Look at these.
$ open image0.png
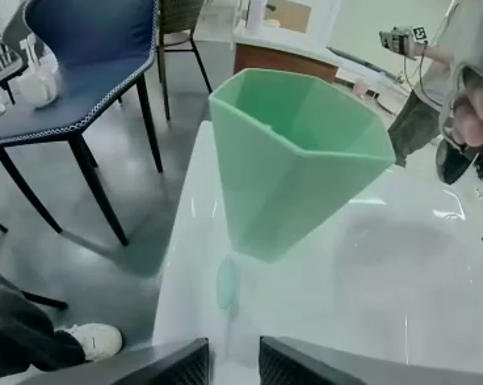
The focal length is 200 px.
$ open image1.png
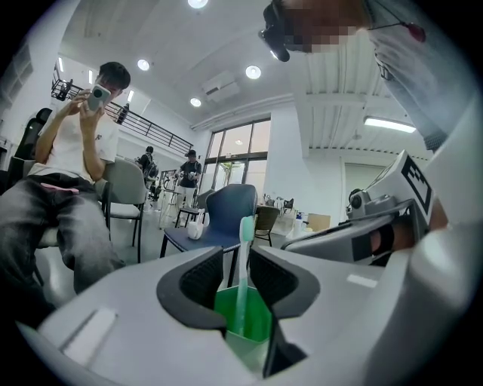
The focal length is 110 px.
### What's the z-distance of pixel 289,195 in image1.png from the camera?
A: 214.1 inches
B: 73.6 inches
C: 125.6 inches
C: 125.6 inches

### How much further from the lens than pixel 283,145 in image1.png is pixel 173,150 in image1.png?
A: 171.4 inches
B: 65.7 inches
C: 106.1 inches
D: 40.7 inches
B: 65.7 inches

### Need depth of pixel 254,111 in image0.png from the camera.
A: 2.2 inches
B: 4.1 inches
B: 4.1 inches

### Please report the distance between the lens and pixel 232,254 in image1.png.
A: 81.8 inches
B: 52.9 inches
B: 52.9 inches

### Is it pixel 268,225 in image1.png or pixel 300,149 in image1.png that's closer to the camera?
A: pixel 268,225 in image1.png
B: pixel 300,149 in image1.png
A: pixel 268,225 in image1.png

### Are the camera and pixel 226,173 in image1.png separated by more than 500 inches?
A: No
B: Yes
A: No

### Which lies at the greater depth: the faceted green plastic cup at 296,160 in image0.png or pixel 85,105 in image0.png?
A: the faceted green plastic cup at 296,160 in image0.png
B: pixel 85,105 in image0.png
B: pixel 85,105 in image0.png

